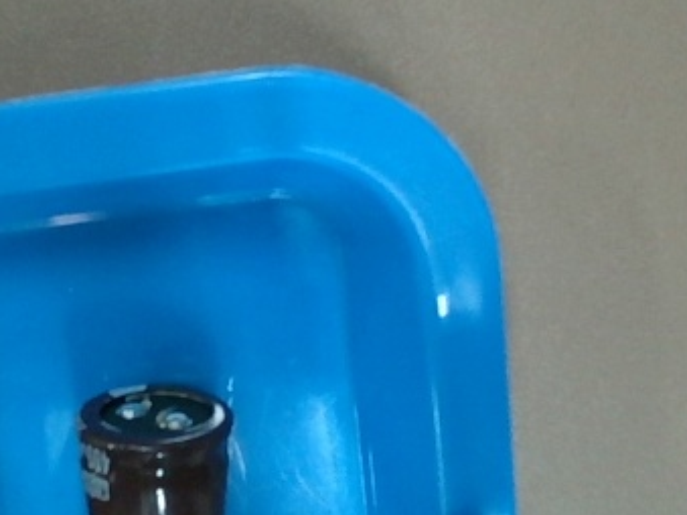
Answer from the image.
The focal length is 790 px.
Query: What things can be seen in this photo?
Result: A blue tray, a capacitor, a grey surface
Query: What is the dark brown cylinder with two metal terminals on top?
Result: An electrolytic capacitor
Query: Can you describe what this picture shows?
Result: A brown cylindrical electronic part stands near the corner of a shiny blue plastic tray, which rests on a plain greyish surface.
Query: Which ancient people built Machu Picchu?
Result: The Inca
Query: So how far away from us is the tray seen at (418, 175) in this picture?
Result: Judging by eye, the tray seen at (418, 175) is 13 cm from the camera.
